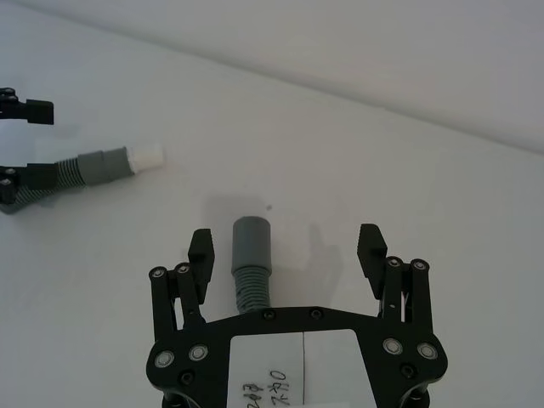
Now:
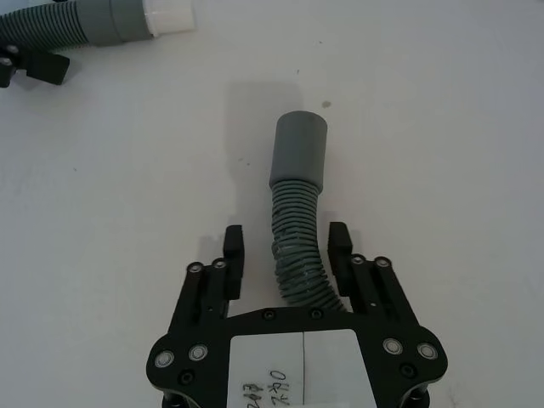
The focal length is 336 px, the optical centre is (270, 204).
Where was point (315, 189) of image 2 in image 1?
[266, 272]
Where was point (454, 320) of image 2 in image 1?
hidden
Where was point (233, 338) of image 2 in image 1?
on the gripper
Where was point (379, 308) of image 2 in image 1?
on the gripper
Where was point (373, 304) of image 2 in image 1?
on the gripper
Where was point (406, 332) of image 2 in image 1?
on the gripper
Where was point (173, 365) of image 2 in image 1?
on the gripper
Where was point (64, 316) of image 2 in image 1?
out of view
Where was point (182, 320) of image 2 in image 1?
on the gripper
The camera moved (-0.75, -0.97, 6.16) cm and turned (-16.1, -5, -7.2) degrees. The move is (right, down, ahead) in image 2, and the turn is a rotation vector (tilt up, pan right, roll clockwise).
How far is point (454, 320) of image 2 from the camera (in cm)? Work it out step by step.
Match in image 1: hidden, so can't triangulate
Depth: about 15.5 cm
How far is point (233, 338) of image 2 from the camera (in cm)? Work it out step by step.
Match in image 1: it moves with the camera, so can't triangulate
Depth: about 10.5 cm
